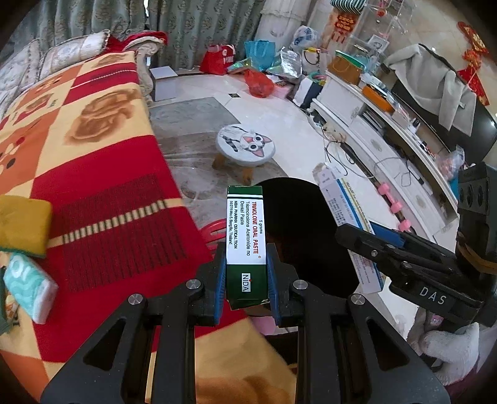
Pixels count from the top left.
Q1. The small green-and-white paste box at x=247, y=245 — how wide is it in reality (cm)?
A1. 2.4 centimeters.

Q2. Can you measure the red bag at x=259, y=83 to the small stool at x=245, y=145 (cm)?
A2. 105.8 centimeters.

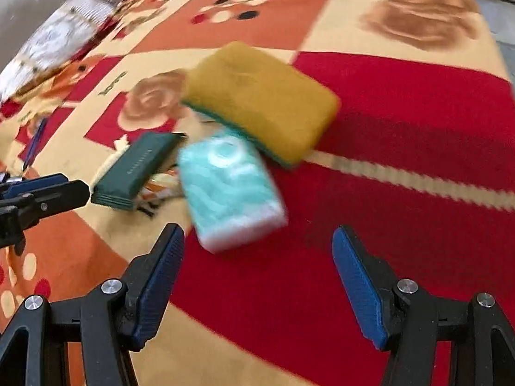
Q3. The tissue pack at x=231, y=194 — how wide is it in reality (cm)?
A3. 5.5 centimeters.

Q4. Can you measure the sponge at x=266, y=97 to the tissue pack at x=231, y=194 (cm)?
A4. 6.8 centimeters.

